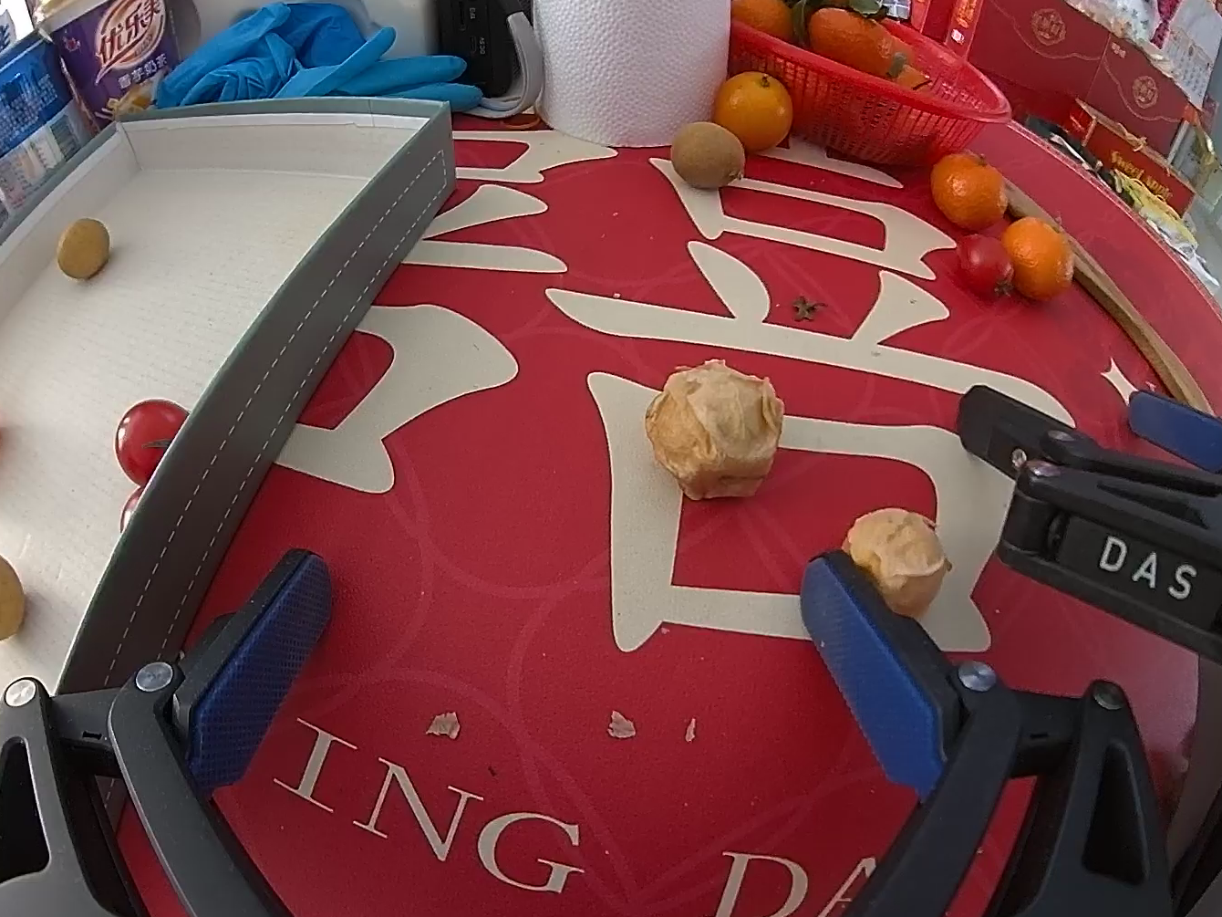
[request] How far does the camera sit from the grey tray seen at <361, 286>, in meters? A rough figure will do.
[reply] 0.15
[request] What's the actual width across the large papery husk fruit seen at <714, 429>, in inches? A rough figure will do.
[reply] 1
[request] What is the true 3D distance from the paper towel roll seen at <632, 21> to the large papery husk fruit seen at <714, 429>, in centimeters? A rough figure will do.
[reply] 16
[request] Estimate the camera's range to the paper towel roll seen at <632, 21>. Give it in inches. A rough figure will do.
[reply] 7
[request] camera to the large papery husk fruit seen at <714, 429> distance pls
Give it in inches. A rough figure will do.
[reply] 4
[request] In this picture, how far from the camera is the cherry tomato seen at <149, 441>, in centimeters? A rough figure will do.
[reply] 11
